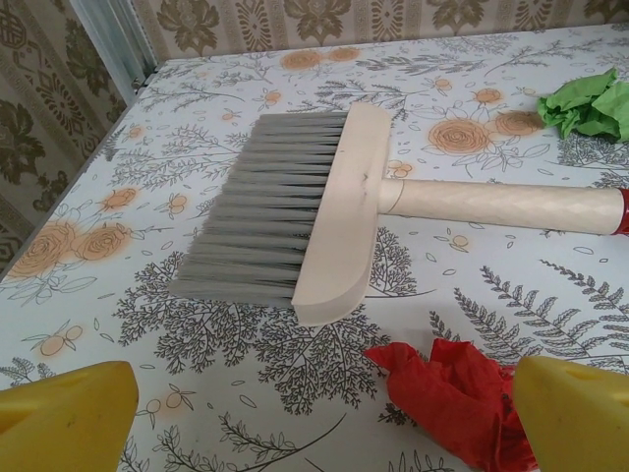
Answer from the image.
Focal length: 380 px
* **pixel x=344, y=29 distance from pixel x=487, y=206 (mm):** 296
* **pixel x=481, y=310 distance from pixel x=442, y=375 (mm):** 52
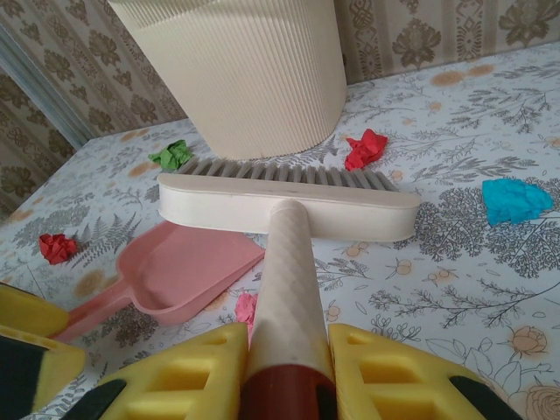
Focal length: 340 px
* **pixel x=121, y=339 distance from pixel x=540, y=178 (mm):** 414
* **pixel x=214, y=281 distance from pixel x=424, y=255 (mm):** 189
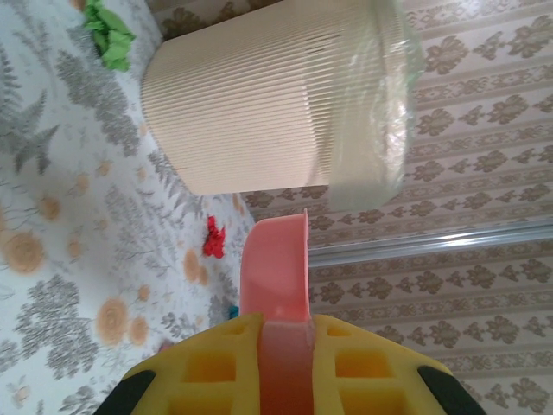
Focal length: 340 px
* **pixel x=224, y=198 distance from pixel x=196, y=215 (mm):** 143
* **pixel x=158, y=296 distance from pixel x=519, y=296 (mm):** 895
